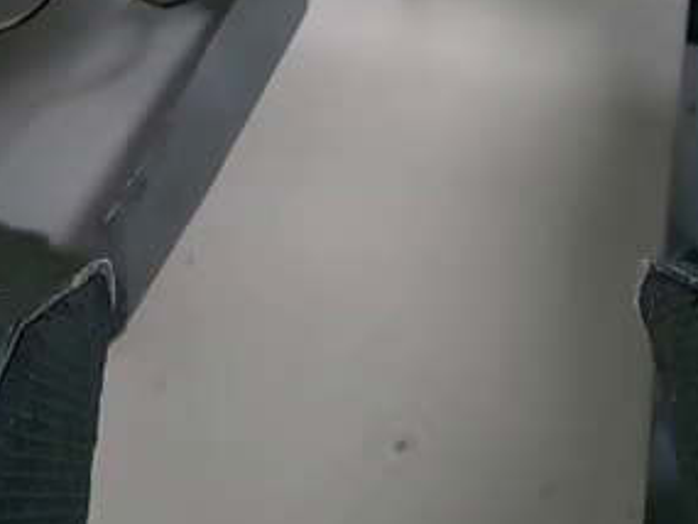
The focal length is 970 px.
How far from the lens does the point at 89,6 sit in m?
0.34

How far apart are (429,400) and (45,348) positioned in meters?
0.18

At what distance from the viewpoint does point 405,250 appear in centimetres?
28.3

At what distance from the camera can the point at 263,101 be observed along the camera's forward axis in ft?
1.04

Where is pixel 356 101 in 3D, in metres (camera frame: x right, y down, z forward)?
(0.002, -0.054, 0.326)

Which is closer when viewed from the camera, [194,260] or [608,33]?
[194,260]

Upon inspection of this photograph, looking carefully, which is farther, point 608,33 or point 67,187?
point 608,33

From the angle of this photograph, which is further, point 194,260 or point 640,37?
point 640,37

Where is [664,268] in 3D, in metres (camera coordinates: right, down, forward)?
(0.033, 0.001, 0.105)

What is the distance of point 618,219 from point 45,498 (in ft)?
0.84

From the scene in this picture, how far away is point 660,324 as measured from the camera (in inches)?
4.09

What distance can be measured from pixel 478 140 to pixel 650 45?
99 mm

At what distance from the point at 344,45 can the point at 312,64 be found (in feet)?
0.06

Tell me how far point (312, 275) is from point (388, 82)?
0.314ft

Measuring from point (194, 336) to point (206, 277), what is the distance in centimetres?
2.0

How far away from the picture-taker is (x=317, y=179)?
0.978 ft

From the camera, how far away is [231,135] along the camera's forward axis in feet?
0.95

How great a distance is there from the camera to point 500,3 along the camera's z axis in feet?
1.25

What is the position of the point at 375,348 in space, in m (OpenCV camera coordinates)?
(0.007, 0.022, 0.257)

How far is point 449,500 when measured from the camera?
0.23m

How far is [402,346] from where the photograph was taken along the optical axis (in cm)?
25.9
